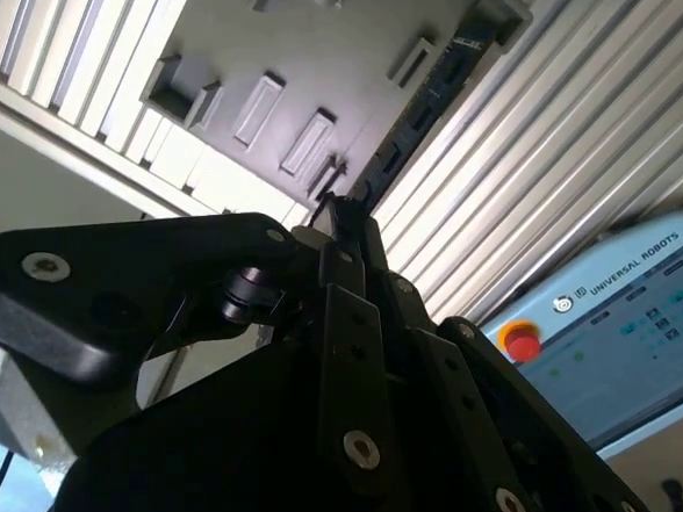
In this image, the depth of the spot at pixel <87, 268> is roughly 7.4cm.
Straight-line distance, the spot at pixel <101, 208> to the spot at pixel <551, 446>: 40.9cm.
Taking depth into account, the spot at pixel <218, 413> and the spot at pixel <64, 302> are 2.8cm apart.
